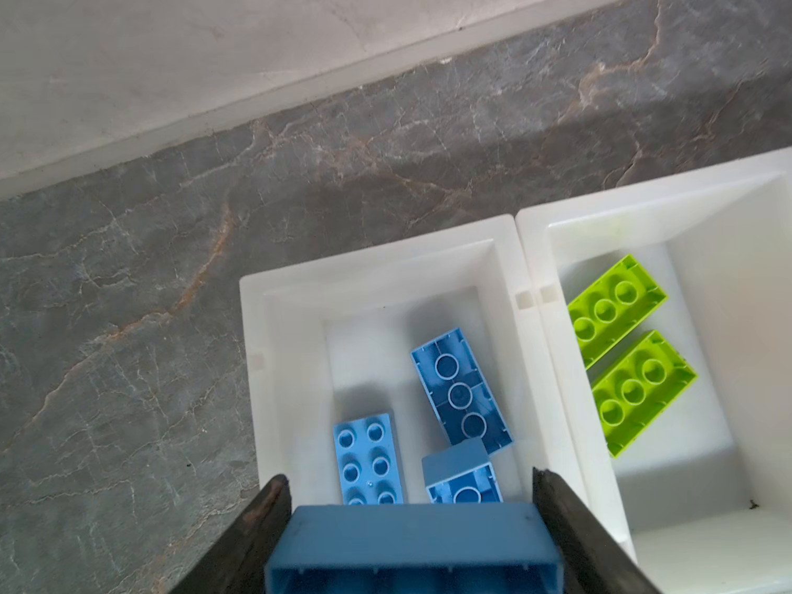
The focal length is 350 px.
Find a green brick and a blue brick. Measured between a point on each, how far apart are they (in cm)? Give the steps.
Green brick: at (651, 374), depth: about 19.6 cm
Blue brick: at (458, 394), depth: about 18.7 cm
Offset in the image plane: about 10.8 cm
Depth offset = 19.6 - 18.7 = 0.9 cm
Distance = sqrt(offset in the image plane^2 + depth offset^2) = sqrt(10.8^2 + 0.9^2) = 10.8 cm
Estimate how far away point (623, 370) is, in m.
0.197
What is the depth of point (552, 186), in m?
0.234
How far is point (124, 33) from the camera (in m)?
0.215
